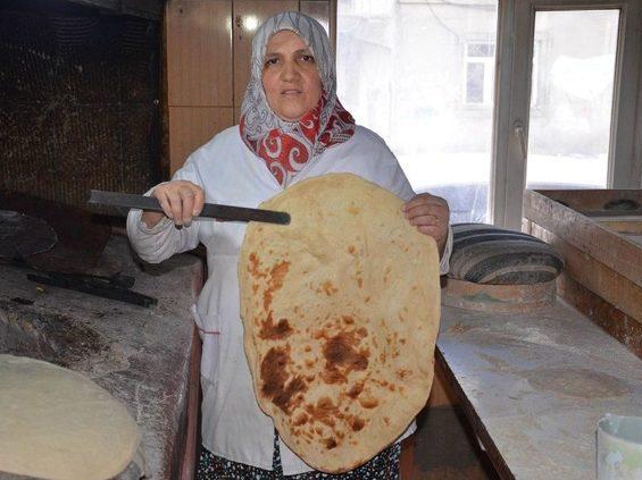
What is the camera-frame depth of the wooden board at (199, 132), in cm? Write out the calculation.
Edge pixels: (174, 106), (174, 172)
Physical span across the view: about 30.6 cm
Span in the image = 172 - 106 = 66 px
Focal length: about 730 px
Distance = focal length * physical span / span in the image = 730 * 30.6 / 66 = 338.5 cm
